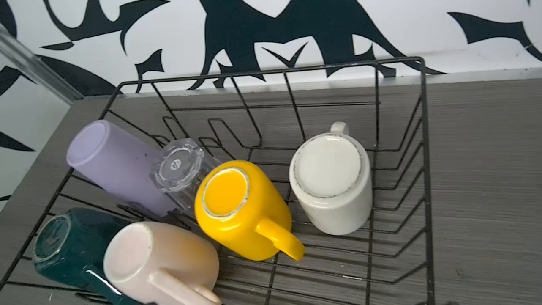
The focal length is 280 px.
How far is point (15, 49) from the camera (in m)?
0.61
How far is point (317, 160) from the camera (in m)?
0.29
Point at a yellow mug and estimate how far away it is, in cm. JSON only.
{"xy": [240, 207], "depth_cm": 26.6}
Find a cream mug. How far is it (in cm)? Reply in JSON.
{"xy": [161, 263], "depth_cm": 26.9}
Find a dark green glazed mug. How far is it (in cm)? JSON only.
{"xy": [73, 238], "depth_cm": 28.9}
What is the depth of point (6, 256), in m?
0.50
